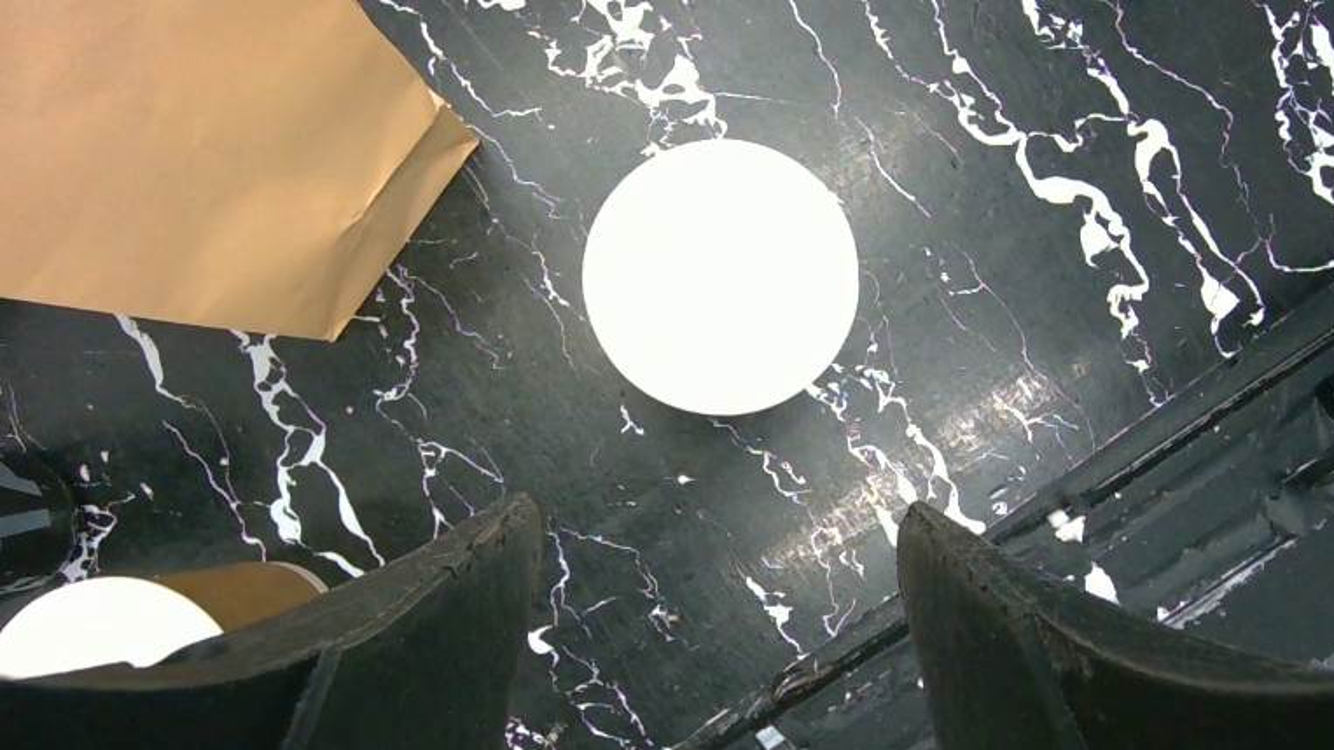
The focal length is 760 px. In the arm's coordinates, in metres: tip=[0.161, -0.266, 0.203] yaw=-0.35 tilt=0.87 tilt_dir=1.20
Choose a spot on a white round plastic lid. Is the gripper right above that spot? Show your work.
White round plastic lid: pixel (717, 263)
Where the gripper would land: (711, 464)
Gap right in the image ≈ 0.001 m
Gap up in the image ≈ 0.070 m
Image right, in the arm's axes = (cos(yaw), sin(yaw)) = (cos(-0.35), sin(-0.35)) = (0.939, -0.343)
Image up, in the arm's axes = (-sin(yaw), cos(yaw)) = (0.343, 0.939)
Move = gap right × image right + gap up × image up = 0.001 × (0.939, -0.343) + 0.070 × (0.343, 0.939) = (0.025, 0.065) m
New position = tip + move = (0.161, -0.266) + (0.025, 0.065) = (0.186, -0.201) m
Distance to move = √(0.025² + 0.065²) = 0.070 m
Lined up (within 0.02 m)? 0.070 ≥ 0.02, so no
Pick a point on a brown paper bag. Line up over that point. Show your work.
Brown paper bag: pixel (233, 147)
Where the gripper would land: (711, 464)
Gap right in the image ≈ -0.136 m
Gap up in the image ≈ 0.096 m
Image right, in the arm's axes = (cos(yaw), sin(yaw)) = (cos(-0.35), sin(-0.35)) = (0.939, -0.343)
Image up, in the arm's axes = (-sin(yaw), cos(yaw)) = (0.343, 0.939)
Move = gap right × image right + gap up × image up = -0.136 × (0.939, -0.343) + 0.096 × (0.343, 0.939) = (-0.095, 0.137) m
New position = tip + move = (0.161, -0.266) + (-0.095, 0.137) = (0.066, -0.129) m
Distance to move = √((-0.095)² + 0.137²) = 0.167 m
Already lined up (within 0.02 m)? 0.167 ≥ 0.02, so no
